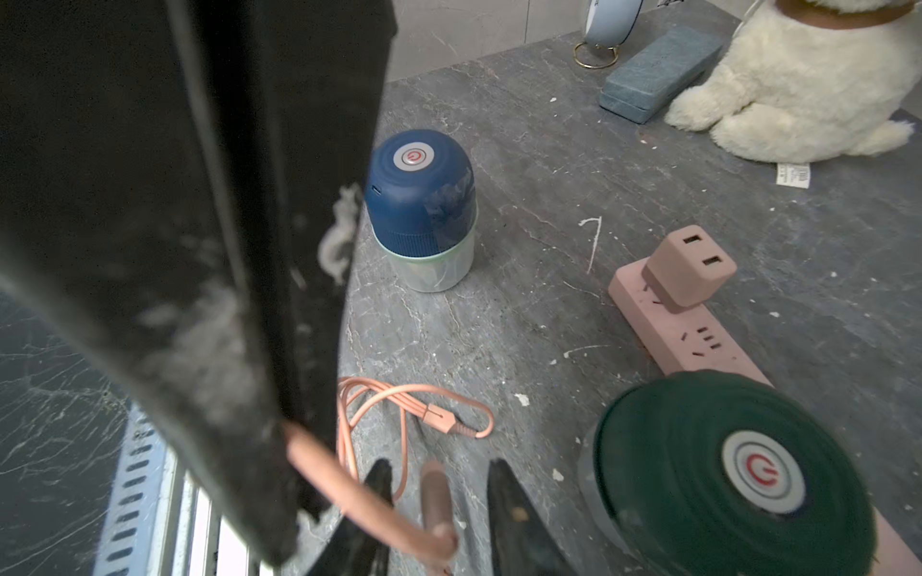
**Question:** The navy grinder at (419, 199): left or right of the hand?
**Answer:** Left.

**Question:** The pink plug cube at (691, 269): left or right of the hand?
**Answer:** Right.

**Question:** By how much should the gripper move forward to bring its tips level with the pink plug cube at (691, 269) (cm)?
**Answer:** Approximately 13.1 cm.

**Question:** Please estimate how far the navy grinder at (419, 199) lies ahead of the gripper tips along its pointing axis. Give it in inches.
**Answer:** Approximately 6.1 in.

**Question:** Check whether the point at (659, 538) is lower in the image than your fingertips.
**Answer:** Yes.

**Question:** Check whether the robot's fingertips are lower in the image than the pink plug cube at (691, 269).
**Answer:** Yes.

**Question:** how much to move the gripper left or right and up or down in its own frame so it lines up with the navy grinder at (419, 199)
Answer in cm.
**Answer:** 1.8 cm to the left, 4.1 cm up.

